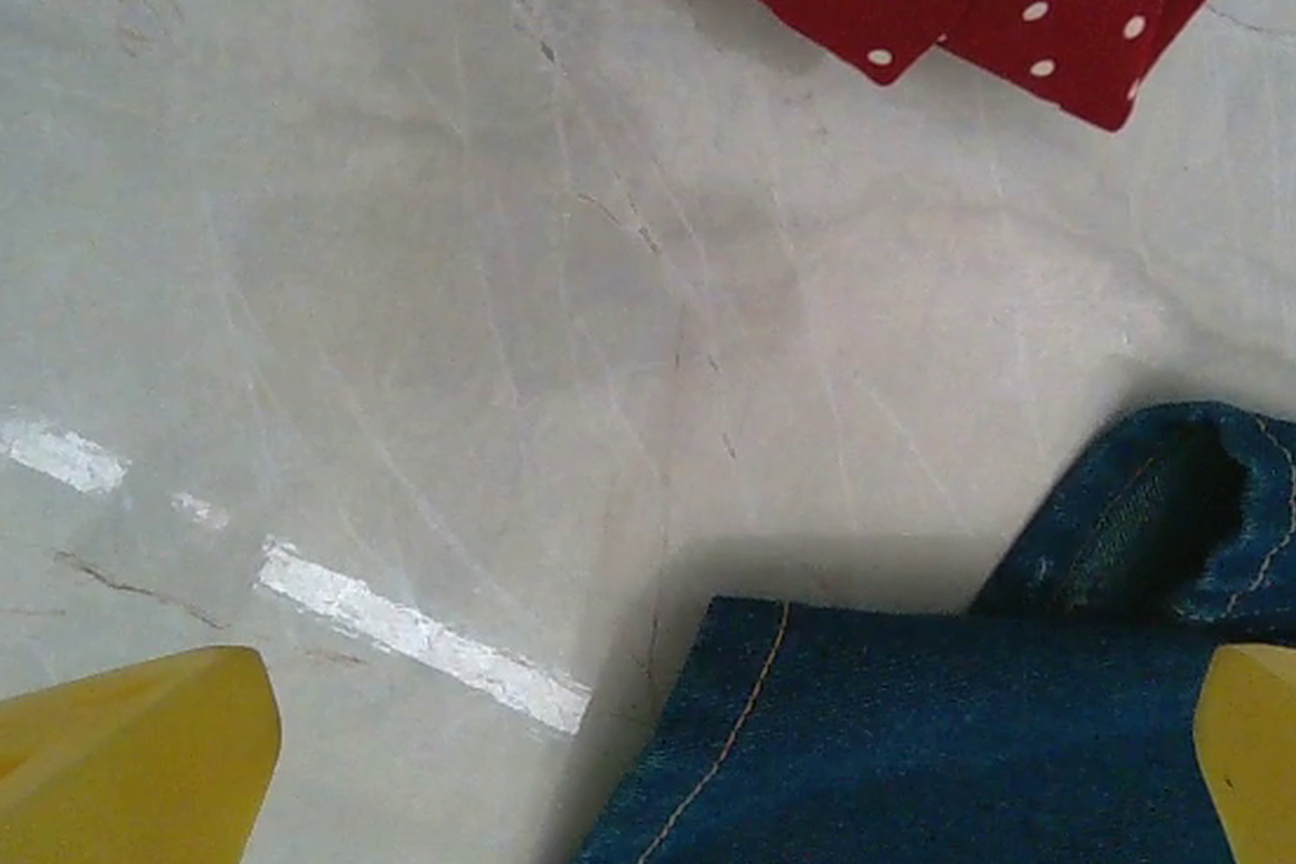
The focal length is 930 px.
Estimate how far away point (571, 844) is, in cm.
17.9
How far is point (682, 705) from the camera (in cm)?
16.8
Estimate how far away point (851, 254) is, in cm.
15.7
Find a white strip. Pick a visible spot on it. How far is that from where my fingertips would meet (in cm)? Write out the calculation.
Where the fingertips would meet: at (736, 697), depth ≈ 9.3 cm
White strip: at (400, 628), depth ≈ 15.7 cm
Forward = object depth − fingertip depth = 15.7 − 9.3 = 6.4 cm
Right of the fingertips ≈ -5.7 cm
Down from the fingertips ≈ 1.3 cm
Distance = √(forward² + right² + down²) = √(6.4² + (-5.7)² + 1.3²) = 8.7 cm
